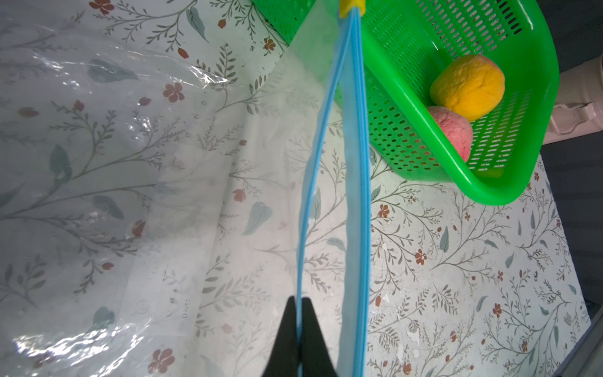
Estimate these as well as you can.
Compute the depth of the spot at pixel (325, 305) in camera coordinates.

21.1 centimetres

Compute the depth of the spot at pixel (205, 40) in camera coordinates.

19.8 centimetres

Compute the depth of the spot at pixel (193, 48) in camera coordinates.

19.3 centimetres

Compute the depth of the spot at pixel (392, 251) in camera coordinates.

24.8 centimetres

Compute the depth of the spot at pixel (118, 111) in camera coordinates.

16.7 centimetres

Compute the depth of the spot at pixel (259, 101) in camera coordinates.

21.1 centimetres

